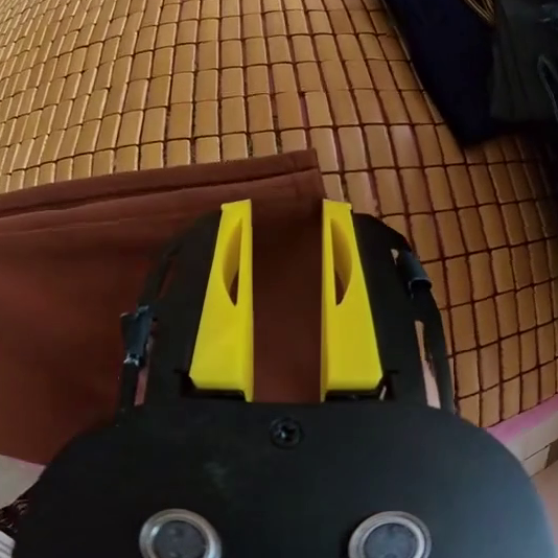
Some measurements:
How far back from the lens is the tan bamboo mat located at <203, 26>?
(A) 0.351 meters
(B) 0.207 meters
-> B
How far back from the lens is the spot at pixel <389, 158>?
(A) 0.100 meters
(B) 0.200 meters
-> B
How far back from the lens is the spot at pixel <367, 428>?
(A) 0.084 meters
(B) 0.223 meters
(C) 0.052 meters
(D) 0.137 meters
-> C
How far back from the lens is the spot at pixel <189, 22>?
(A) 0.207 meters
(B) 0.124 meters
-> A
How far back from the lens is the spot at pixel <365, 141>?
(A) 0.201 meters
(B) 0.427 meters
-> A
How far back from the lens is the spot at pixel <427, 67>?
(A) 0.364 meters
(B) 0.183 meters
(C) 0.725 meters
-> B
